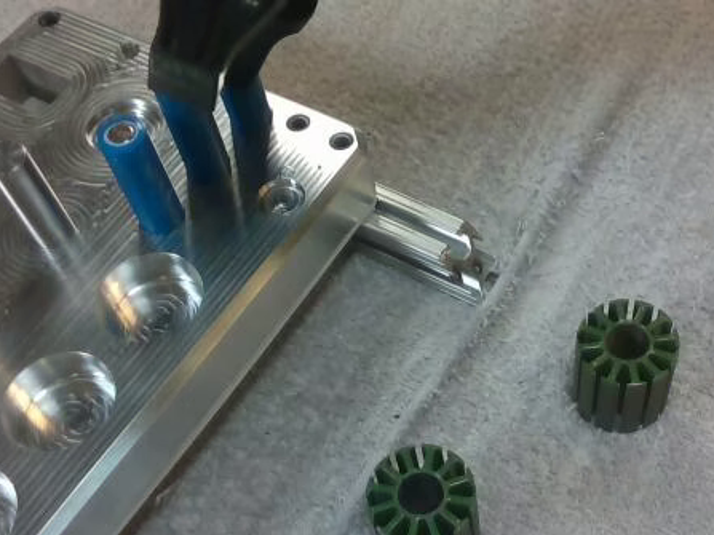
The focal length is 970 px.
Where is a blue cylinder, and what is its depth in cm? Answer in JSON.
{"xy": [125, 144], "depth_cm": 33.4}
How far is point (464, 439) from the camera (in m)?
0.384
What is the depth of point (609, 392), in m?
0.361
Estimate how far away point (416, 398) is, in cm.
39.3
